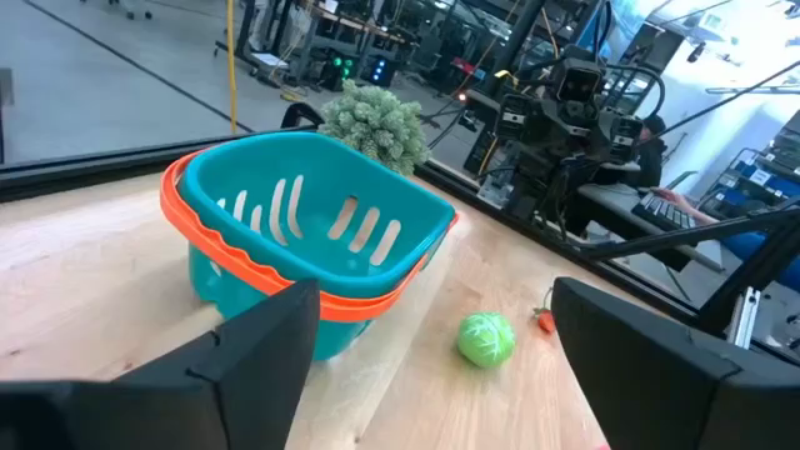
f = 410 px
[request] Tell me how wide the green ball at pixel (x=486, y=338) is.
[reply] 5.1 centimetres.
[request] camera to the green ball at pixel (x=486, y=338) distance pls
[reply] 34.0 centimetres.
